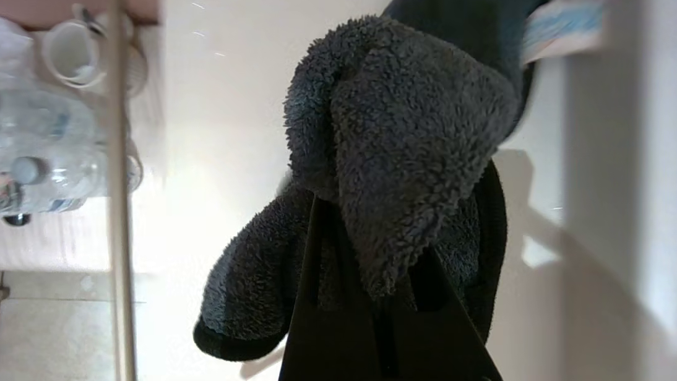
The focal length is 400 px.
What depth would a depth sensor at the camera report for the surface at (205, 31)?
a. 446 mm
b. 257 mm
b.

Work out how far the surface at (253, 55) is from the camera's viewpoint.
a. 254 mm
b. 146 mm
a.

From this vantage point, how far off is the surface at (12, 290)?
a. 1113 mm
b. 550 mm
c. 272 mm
a.

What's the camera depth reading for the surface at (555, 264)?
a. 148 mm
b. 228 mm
b.

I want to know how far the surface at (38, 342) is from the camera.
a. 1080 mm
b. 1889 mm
a.

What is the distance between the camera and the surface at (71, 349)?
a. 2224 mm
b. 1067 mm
b.

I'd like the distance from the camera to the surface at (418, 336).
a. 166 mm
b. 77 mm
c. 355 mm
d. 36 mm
b.

